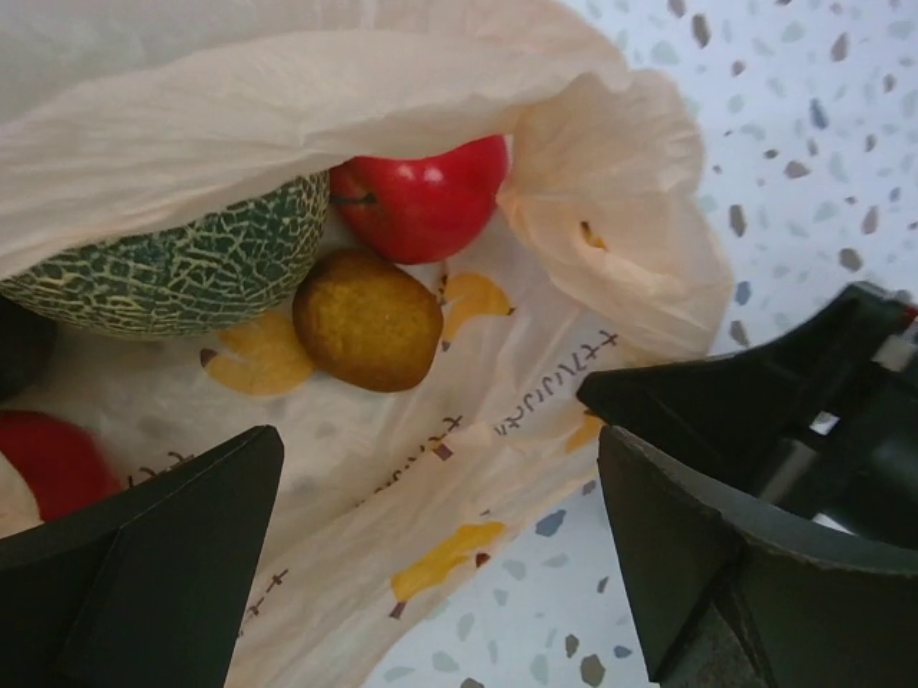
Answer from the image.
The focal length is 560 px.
<question>Which horizontal direction does the red fruit located at x=416, y=211 take toward the plastic bag located at x=151, y=115 in this image, right or left?</question>
<answer>left</answer>
<question>With the green netted melon as reference, answer right or left: where is the small brown fruit located at x=367, y=323 in the image?</question>
<answer>right</answer>
<question>To place the plastic bag located at x=151, y=115 at the green netted melon, would a person move it down or up in the picture?</question>
<answer>down</answer>
<question>would the plastic bag located at x=151, y=115 travel farther from the camera or closer to it on its way to the red fruit located at x=416, y=211?</question>
<answer>farther</answer>
